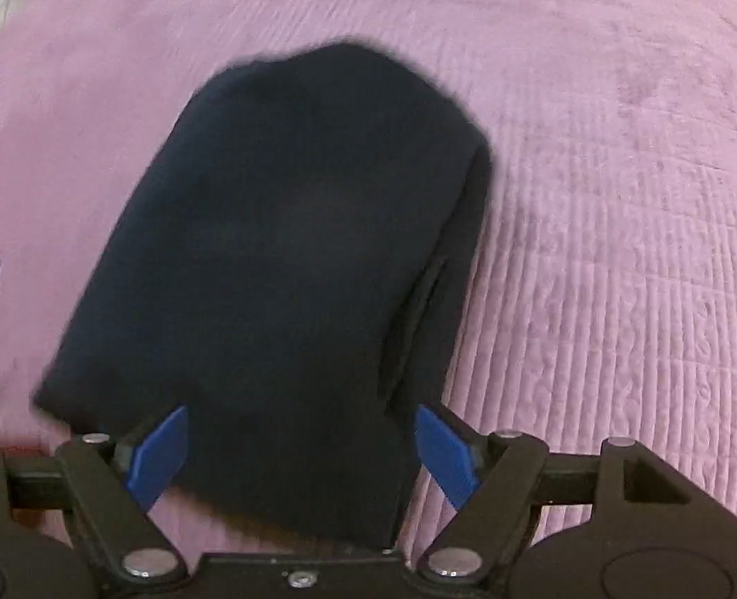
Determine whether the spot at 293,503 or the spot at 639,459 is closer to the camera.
the spot at 639,459
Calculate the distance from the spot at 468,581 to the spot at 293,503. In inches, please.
7.8 inches
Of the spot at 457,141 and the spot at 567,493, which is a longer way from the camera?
the spot at 457,141
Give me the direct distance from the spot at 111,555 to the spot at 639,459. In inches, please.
3.4 inches
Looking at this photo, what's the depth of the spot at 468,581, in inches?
2.1 inches
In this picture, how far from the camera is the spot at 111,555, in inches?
2.1 inches
